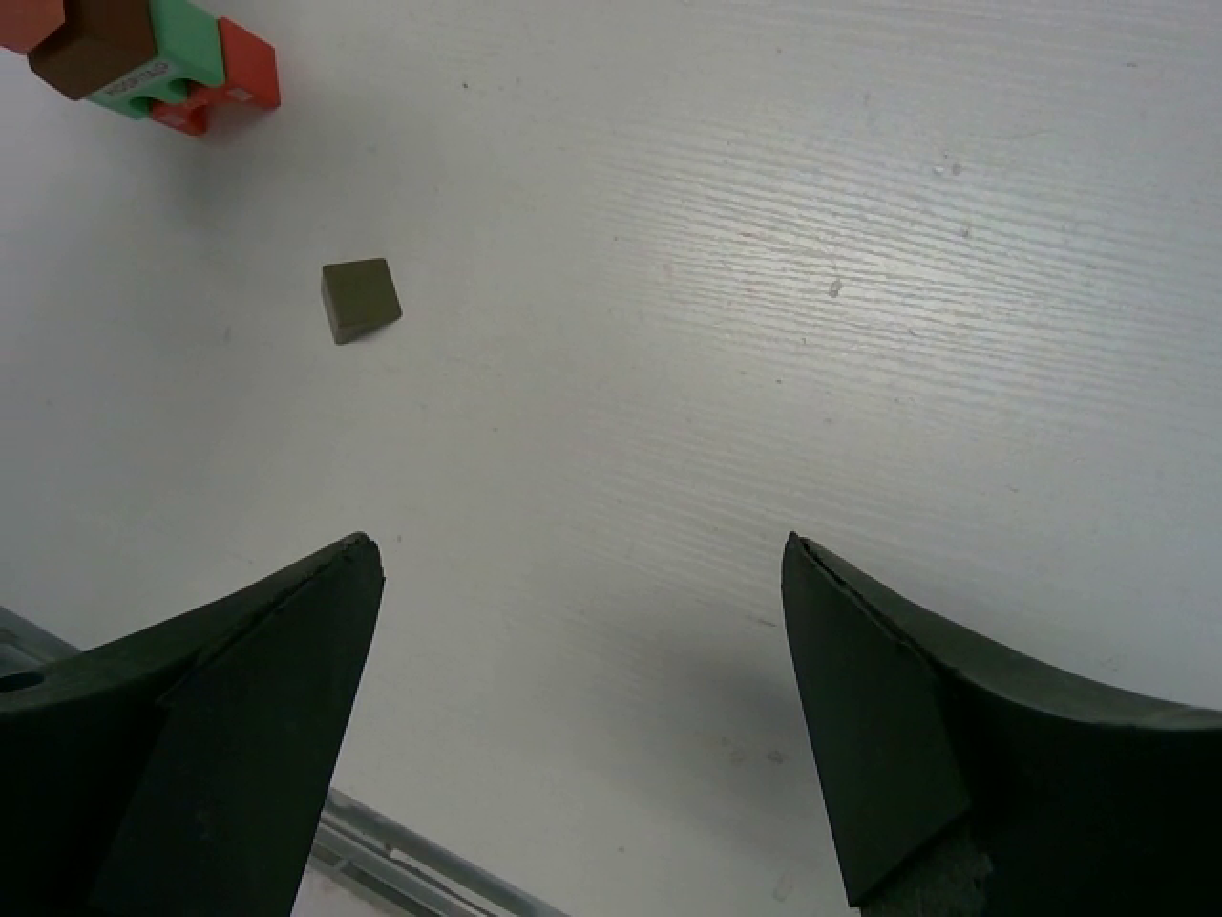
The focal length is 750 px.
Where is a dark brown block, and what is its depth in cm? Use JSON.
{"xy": [358, 287], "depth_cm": 33.6}
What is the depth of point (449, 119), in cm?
32.9
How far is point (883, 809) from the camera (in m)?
0.096
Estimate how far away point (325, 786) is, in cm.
12.3
